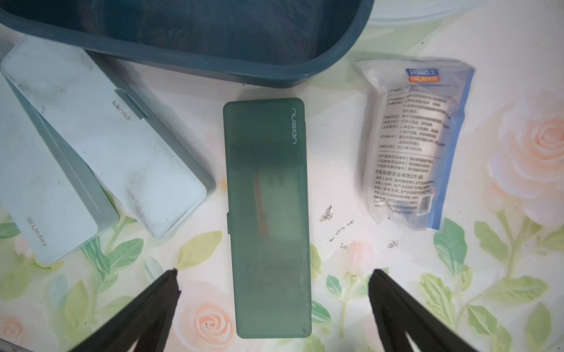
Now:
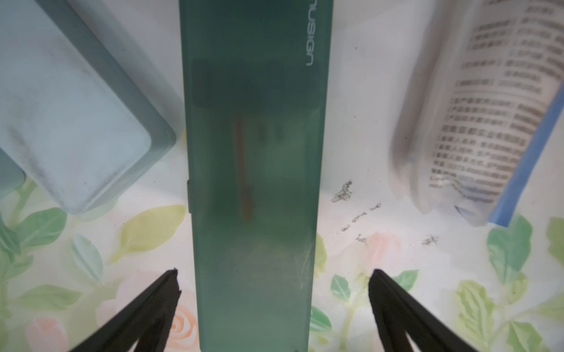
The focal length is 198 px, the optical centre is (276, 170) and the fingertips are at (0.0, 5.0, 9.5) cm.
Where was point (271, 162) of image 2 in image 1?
[277, 198]
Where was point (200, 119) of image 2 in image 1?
[234, 176]
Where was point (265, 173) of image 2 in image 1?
[274, 205]
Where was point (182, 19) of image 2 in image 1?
[224, 124]
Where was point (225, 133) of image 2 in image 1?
[249, 183]
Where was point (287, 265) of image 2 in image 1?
[292, 264]
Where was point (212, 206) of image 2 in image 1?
[242, 229]
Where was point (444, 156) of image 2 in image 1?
[378, 187]
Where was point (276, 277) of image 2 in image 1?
[285, 274]
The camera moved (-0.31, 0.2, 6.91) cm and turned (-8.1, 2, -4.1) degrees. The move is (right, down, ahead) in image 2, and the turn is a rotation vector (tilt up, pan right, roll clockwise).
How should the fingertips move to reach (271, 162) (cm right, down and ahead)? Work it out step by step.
Match in image 1: (277, 198)
Lens distortion: small
Corrected for the turn = (277, 198) rotated by (8.1, -2, 4.1) degrees = (269, 170)
Parallax in y = 170 - 162 = 8 px, too small to triangulate
Estimated depth ≈ 10.3 cm
Right of the camera = (x - centre x) · depth / focal length = (271 - 276) · 10.3 / 198 = -0.3 cm
Down from the camera = (y - centre y) · depth / focal length = (162 - 170) · 10.3 / 198 = -0.4 cm
From the fingertips = (right, down, depth) - fingertips = (-0.3, -0.4, 10.3) - (0.0, 5.0, 9.5) = (-0.3, -5.4, 0.8) cm
Is that point where the fingertips would close? no
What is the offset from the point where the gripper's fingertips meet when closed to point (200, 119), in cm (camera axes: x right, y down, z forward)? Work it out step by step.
Match in image 1: (234, 176)
Lens distortion: small
Corrected for the turn = (234, 176) rotated by (8.1, -2, 4.1) degrees = (227, 145)
Parallax in x = 227 - 200 = 27 px
Pixels from centre = 227 - 276 = -49 px
Depth = (focal length · move right - pixels from centre · move ahead) / parallax = (198 · (-0.31) - (-49) · 6.91) / 27 = (-61.38 - (-338.59)) / 27 = 277.21 / 27 = 10.3 cm
Right of the camera ≈ -3.9 cm
Down from the camera ≈ -2.5 cm
From the fingertips = (right, down, depth) - fingertips = (-3.9, -2.5, 10.3) - (0.0, 5.0, 9.5) = (-3.9, -7.5, 0.8) cm
Is that point where the fingertips would close? no
